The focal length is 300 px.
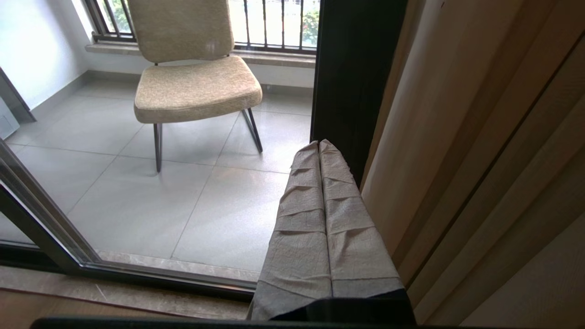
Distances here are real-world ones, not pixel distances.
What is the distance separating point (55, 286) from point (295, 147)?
129.3 centimetres

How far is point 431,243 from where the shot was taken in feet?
1.356

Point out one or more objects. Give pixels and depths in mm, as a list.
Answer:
- stone sill (137, 293): 1188 mm
- curtains (480, 160): 309 mm

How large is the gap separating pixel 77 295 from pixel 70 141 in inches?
43.49

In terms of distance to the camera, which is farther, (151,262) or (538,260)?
(151,262)

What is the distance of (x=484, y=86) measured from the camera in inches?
9.97

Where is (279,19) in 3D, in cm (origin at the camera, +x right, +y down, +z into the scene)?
(-10.8, -101.8, 199.3)

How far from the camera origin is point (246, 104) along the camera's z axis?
1.509 metres

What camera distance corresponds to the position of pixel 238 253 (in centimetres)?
131.3

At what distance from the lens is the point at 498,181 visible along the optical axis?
0.986 ft

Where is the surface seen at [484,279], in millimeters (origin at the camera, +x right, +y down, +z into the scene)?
(220, 128, 344)

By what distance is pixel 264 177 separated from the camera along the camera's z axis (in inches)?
64.40

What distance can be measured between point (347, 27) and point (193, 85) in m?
1.282

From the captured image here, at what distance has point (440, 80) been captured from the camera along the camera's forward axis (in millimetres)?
259

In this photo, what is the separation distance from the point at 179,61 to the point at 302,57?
0.824m

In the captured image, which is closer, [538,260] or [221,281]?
[538,260]

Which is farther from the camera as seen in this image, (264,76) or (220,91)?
(264,76)

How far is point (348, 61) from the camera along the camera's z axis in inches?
19.73
